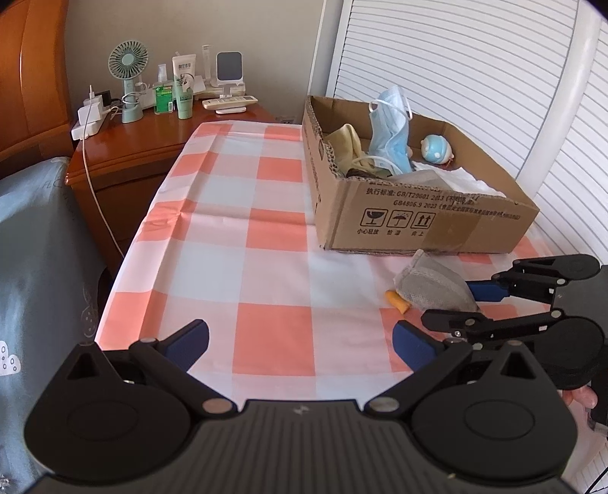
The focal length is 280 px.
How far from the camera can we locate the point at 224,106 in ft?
1.957

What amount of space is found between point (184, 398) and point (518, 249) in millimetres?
406

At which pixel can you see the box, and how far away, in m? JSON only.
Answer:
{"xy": [380, 213], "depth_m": 0.221}

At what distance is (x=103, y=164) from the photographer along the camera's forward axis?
419mm

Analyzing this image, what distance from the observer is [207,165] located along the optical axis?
0.326 meters

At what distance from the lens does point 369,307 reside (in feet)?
0.722

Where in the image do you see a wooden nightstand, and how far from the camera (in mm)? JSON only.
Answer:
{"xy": [125, 152], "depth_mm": 446}

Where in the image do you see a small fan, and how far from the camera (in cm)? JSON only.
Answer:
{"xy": [129, 80], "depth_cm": 49.0}

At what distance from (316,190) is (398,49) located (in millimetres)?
647

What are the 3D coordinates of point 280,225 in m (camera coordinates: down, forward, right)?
(-0.029, 0.271, -0.019)

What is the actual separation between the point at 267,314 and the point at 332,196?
0.330ft

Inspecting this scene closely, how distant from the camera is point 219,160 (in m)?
0.340

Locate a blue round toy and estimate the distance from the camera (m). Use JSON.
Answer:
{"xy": [437, 149], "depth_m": 0.365}

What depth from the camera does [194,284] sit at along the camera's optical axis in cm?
21.1

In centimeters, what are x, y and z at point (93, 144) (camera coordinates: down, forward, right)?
(-24.4, 46.3, -45.4)

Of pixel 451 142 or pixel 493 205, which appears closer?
pixel 493 205

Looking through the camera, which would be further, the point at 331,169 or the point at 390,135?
the point at 390,135

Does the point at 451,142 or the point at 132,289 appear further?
the point at 451,142

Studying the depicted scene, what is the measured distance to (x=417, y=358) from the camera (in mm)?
106

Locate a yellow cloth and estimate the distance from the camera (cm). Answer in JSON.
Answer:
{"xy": [348, 144], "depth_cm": 31.5}

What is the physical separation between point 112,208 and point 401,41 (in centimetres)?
82.8

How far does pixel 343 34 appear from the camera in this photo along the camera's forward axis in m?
0.737
